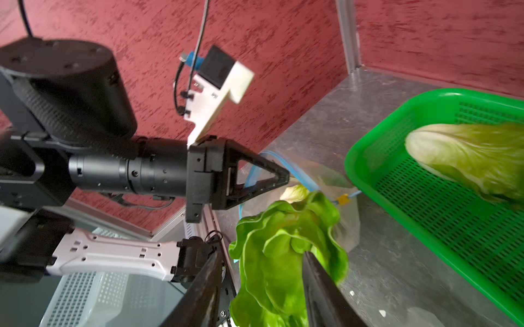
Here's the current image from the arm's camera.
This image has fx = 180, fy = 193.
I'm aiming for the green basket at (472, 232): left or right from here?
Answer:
Right!
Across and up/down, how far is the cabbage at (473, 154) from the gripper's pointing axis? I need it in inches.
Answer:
To center the cabbage at (473, 154) on the tool axis, the gripper moves 13.3 inches to the right and 1.3 inches down.
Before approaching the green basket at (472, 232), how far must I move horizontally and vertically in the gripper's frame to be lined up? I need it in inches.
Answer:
You'd move 13.8 inches to the right and 5.8 inches down.
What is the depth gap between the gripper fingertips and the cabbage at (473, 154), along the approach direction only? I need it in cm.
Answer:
Still 20.1 centimetres.
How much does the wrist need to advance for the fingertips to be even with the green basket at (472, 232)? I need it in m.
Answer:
About 0.162 metres.
